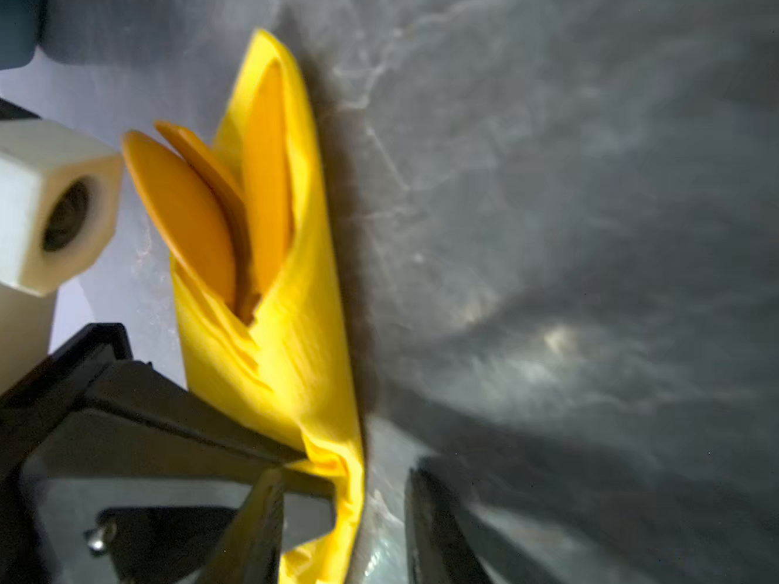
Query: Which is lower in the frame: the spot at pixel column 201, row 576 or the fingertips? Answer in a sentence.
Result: The spot at pixel column 201, row 576 is lower in the frame.
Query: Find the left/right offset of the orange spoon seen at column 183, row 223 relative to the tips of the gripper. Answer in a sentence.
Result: Measured sideways from the fingers, the position of the orange spoon seen at column 183, row 223 is 0.036 m left.
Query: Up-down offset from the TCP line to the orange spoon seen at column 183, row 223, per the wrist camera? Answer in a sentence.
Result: In the tool frame, the up-or-down offset from the tool line to the orange spoon seen at column 183, row 223 is 0.055 m up.
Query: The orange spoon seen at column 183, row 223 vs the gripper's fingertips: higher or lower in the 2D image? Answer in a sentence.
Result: The orange spoon seen at column 183, row 223 is higher in the 2D image.
